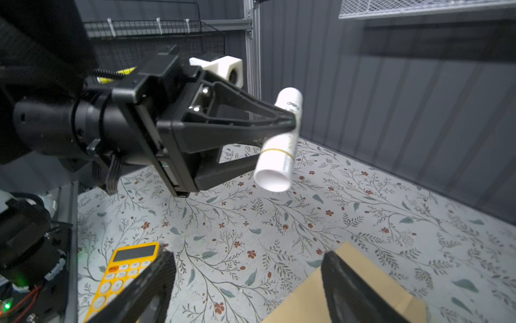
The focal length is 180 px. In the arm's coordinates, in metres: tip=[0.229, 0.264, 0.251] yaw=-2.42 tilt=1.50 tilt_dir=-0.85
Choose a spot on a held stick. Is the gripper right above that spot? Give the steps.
Held stick: pixel (279, 145)
Spot straight below the gripper: below the picture
Error right in the picture ~ 0.023 m
Error up in the picture ~ 0.052 m
Picture right, in the arm's axes = (cos(yaw), sin(yaw)) = (cos(-2.42), sin(-2.42)) = (-0.751, -0.661)
Picture up, in the arm's axes = (-sin(yaw), cos(yaw)) = (0.661, -0.751)
Move = error right * picture right + error up * picture up = 0.023 * (-0.751, -0.661) + 0.052 * (0.661, -0.751) = (0.017, -0.054) m
New position = tip + move = (0.229, 0.264) + (0.017, -0.054) = (0.246, 0.210) m
Distance to move = sqrt(0.017**2 + (-0.054)**2) = 0.057 m
Lined up (within 0.02 m)? 0.057 >= 0.02, so no
